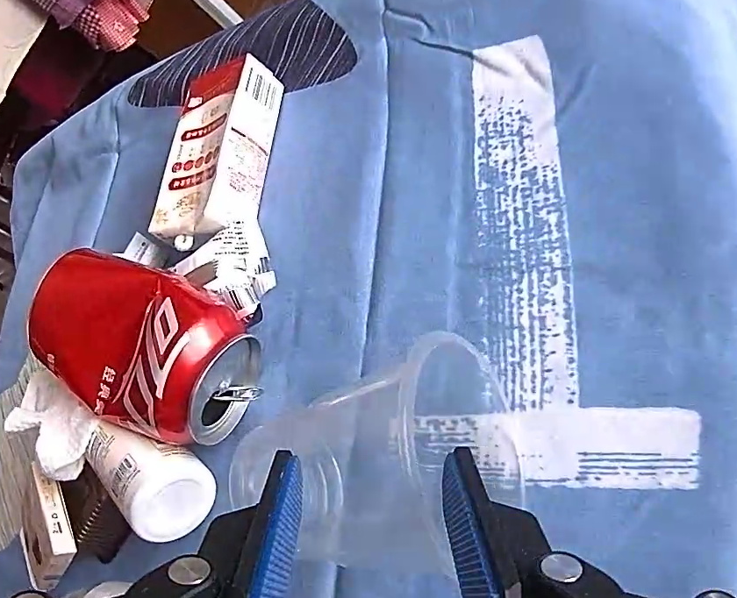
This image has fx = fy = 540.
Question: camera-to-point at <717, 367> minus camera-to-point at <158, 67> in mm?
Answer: -239 millimetres.

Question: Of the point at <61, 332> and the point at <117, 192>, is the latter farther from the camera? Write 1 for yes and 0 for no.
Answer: 1

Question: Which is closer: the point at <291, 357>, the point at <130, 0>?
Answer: The point at <291, 357>.

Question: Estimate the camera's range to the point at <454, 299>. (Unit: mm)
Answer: 218 millimetres.

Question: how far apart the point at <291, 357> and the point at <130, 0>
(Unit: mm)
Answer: 1320 millimetres.

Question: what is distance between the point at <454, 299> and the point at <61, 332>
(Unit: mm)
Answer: 180 millimetres.

